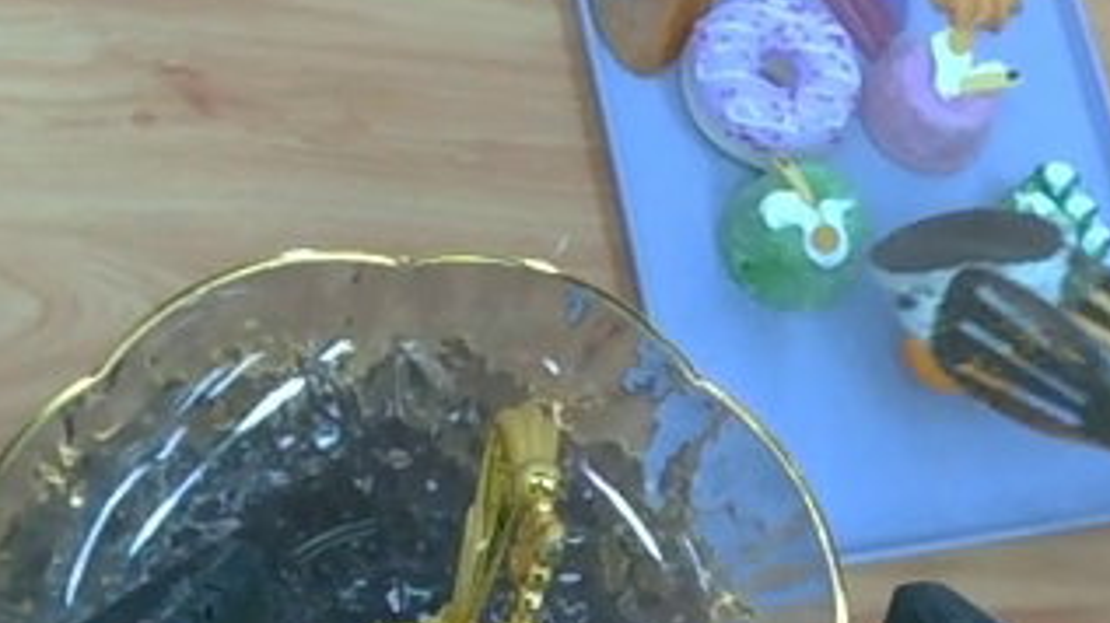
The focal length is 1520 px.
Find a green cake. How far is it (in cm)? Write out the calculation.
Position in the image: (796, 229)
Endpoints: (793, 162), (793, 309)
Size in the image = 309 - 162 = 147 px
Actual size: about 5.3 cm
Distance = focal length * actual size / size in the image = 1520 * 5.3 / 147 = 54.8 cm
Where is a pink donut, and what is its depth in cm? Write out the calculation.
Position in the image: (775, 64)
Endpoints: (690, 38), (850, 117)
Size in the image = sqrt((850 - 690)^2 + (117 - 38)^2) = 178 px
Actual size: about 6.7 cm
Distance = focal length * actual size / size in the image = 1520 * 6.7 / 178 = 57.2 cm
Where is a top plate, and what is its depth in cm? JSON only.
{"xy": [940, 481], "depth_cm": 56.7}
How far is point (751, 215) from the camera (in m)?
0.55
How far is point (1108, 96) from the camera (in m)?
0.63
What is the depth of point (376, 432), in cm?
27.1
